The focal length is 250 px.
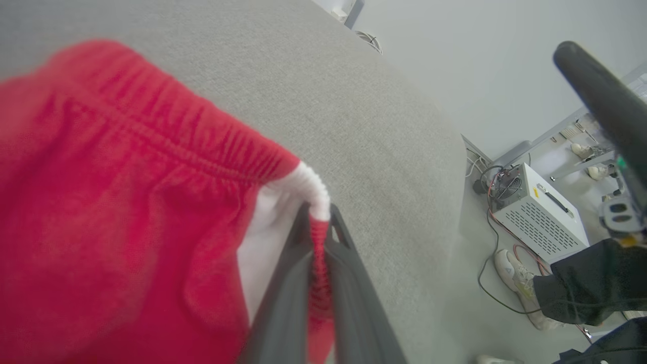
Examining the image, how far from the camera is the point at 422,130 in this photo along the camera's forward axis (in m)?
0.346

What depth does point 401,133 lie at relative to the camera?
0.309m

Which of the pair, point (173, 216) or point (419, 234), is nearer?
point (173, 216)

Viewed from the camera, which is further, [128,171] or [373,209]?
[373,209]

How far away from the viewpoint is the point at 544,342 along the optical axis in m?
0.778

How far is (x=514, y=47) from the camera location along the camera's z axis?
90.3 cm

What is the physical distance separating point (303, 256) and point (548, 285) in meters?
1.033

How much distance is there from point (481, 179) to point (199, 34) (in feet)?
3.730

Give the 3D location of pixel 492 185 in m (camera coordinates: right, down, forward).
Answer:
(0.706, -0.036, 1.025)

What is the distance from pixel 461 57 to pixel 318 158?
1.129 metres

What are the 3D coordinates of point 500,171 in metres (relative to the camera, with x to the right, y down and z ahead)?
(0.773, -0.100, 1.065)

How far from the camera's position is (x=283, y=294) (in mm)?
64

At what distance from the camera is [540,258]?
97.6 cm

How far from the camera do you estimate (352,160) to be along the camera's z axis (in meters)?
0.225

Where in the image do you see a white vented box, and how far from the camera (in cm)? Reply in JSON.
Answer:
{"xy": [538, 212], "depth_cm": 90.3}

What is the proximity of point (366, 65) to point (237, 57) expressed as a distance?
0.736ft

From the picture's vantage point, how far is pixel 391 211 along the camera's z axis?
0.221 m

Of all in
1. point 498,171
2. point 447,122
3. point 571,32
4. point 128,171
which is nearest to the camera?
point 128,171
